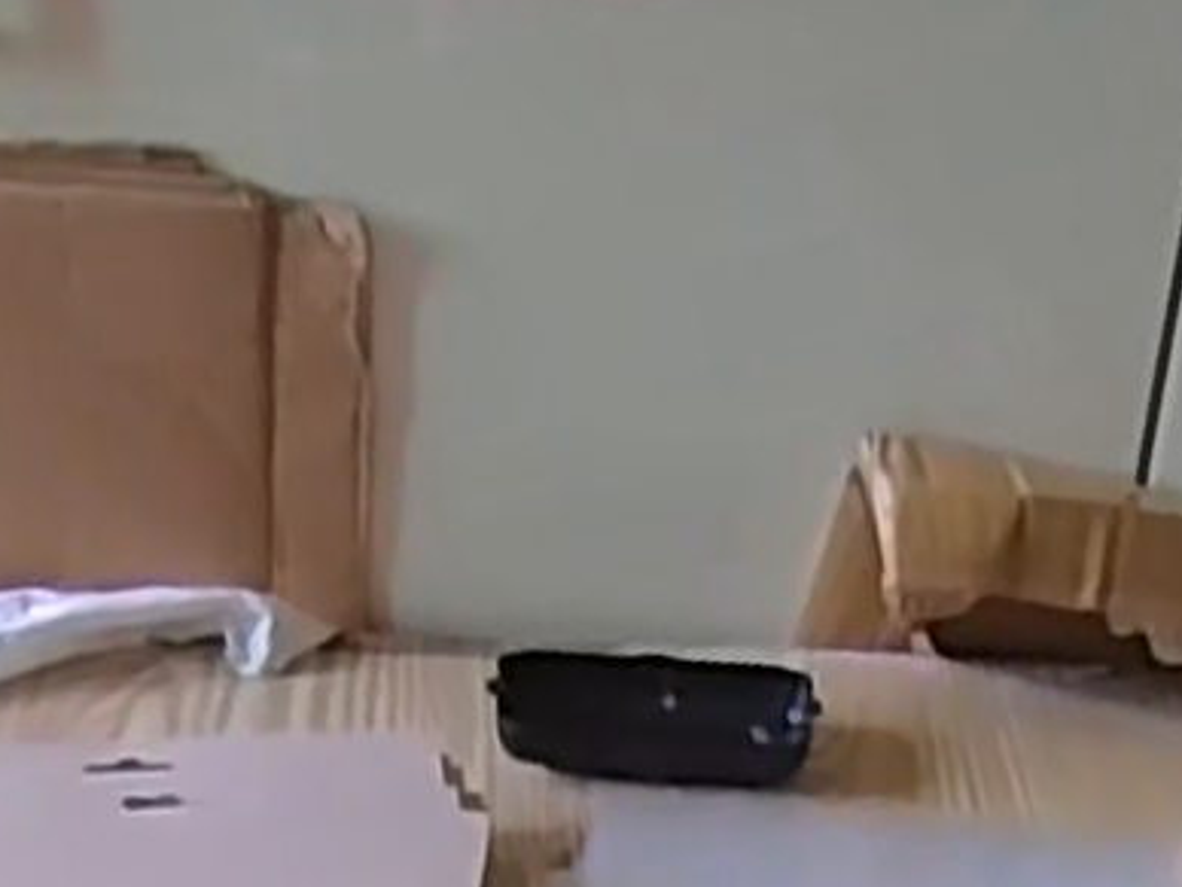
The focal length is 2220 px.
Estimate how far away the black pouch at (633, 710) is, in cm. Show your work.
Opposite edges: (488, 689), (820, 712)
Actual size ~ 11.7 cm
Size in pixels = sqrt((820 - 488)**2 + (712 - 689)**2) = 333 px
Depth = focal length * actual size / size in pixels = 2220 * 11.7 / 333 = 78.0 cm
